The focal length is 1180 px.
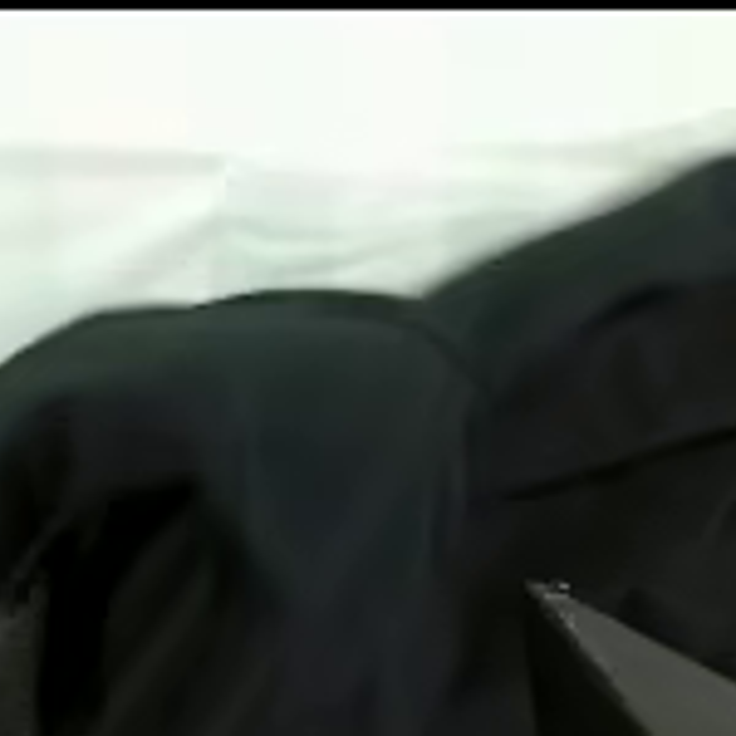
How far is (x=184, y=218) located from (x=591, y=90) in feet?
0.494

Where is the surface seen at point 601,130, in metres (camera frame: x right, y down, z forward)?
(0.071, -0.072, 0.368)

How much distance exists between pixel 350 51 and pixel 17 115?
0.307 feet

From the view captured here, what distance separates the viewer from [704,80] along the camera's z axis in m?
0.403

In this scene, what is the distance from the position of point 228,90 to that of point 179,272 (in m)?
0.045

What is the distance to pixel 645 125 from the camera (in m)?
0.383

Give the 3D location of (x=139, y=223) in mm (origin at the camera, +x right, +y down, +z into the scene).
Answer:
(-51, -33, 266)

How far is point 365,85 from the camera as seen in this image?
0.306 metres

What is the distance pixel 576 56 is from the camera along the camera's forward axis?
0.359 metres

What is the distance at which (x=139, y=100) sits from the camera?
263mm

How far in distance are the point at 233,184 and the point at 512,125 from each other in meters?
0.098

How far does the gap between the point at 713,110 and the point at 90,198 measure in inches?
9.30

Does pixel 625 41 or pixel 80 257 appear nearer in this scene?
pixel 80 257

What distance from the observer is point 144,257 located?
0.869ft

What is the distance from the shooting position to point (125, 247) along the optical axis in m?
0.264

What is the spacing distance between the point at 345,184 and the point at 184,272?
5.4cm

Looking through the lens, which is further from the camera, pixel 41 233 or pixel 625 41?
pixel 625 41

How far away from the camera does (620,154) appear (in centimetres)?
37.5

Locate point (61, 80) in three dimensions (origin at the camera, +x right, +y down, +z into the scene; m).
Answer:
(-0.065, -0.061, 0.251)

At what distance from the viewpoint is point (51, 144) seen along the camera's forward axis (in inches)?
9.85
